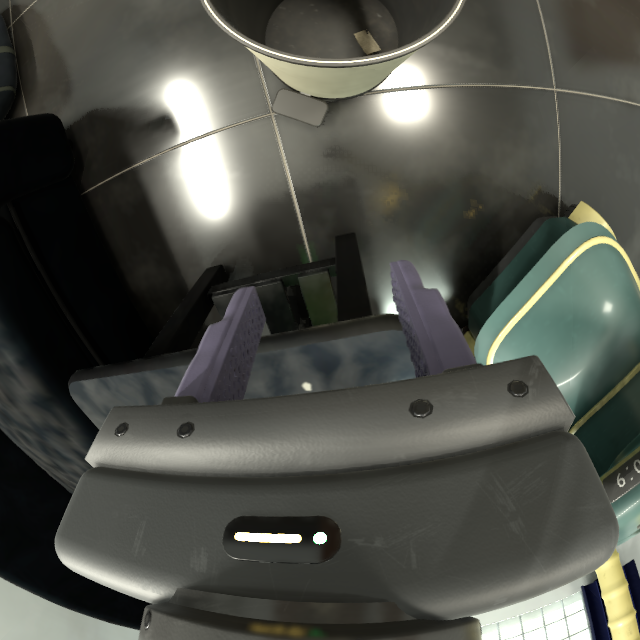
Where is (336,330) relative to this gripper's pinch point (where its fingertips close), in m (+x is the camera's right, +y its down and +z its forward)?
(0.011, 0.022, 0.103)

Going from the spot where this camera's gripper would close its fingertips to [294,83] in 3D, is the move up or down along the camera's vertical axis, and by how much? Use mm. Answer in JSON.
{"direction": "up", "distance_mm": 323}

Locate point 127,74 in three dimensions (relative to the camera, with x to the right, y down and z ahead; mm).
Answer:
(-399, -509, 443)

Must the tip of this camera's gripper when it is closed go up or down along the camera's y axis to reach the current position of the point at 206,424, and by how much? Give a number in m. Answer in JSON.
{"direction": "down", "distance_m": 0.036}

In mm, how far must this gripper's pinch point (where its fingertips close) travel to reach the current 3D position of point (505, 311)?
416

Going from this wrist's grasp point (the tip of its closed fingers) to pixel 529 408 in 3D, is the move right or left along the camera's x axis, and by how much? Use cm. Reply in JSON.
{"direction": "right", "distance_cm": 3.8}

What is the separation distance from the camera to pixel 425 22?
25.8cm

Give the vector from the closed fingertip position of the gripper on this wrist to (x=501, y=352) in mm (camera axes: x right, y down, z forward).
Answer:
(305, 68, 331)

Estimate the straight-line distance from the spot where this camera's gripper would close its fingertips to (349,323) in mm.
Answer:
109

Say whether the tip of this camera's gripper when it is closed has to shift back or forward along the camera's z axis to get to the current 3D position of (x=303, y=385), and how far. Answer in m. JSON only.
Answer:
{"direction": "forward", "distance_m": 0.131}

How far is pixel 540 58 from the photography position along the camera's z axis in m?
0.39

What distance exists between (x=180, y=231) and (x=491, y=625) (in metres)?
1.99

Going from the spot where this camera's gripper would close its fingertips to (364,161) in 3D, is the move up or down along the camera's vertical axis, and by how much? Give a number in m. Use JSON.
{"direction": "up", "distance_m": 0.291}

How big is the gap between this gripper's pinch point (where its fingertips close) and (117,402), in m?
0.31

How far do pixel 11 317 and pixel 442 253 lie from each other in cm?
83.7

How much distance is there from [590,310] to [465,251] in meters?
0.32

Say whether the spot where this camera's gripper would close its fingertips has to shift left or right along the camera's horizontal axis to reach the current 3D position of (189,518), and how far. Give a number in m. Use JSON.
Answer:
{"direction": "left", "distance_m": 0.025}

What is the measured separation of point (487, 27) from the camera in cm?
37.7

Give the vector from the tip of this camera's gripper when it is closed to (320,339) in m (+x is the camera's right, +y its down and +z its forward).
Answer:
(-0.002, 0.029, 0.103)

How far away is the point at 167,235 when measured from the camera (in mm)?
655
